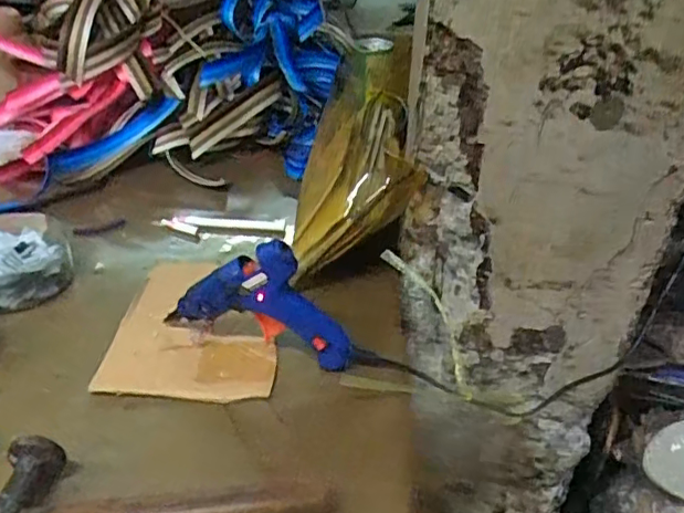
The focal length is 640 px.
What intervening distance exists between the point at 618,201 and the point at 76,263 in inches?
18.19

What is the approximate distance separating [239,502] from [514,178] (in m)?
0.300

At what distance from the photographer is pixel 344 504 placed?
0.379 meters

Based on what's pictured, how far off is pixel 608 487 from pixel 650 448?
7.0cm

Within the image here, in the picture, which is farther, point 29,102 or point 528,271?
point 29,102

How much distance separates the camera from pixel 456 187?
0.502 meters

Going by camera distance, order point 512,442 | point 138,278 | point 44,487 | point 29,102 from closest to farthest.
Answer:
point 44,487
point 138,278
point 512,442
point 29,102

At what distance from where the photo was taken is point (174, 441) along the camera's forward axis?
1.348 ft

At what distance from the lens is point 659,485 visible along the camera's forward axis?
0.672m

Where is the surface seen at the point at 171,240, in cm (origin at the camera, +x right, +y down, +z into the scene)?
(-16.9, -1.6, 63.4)

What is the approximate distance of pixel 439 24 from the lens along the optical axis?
44.5 centimetres

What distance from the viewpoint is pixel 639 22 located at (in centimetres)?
42.5

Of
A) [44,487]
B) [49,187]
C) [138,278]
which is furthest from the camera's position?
[49,187]

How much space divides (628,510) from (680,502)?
0.171ft

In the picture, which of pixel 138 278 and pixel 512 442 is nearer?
pixel 138 278

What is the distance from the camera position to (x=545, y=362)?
22.84 inches

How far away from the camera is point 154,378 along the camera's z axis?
1.515 ft

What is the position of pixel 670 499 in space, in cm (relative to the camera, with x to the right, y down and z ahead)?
(34.7, 25.6, 67.6)

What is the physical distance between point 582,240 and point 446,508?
1.159ft

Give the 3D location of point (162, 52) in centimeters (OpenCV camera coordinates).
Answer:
(-24.7, -28.1, 88.0)

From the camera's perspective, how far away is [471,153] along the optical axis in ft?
1.585

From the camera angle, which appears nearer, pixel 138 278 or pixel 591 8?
pixel 591 8
